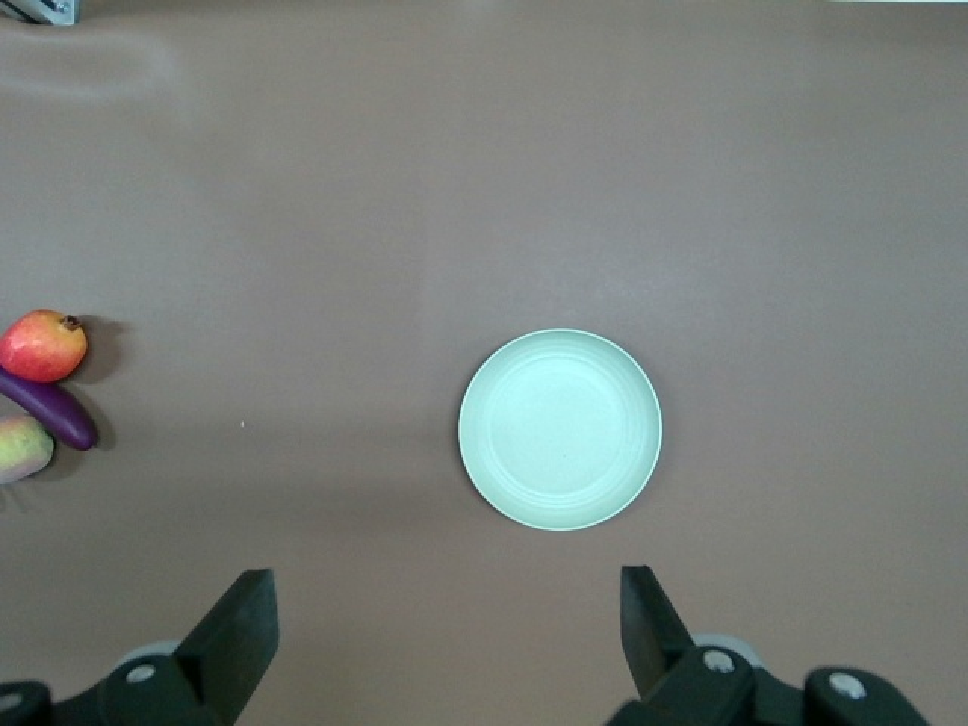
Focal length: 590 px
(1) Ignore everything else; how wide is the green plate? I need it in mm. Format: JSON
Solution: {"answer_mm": 229}
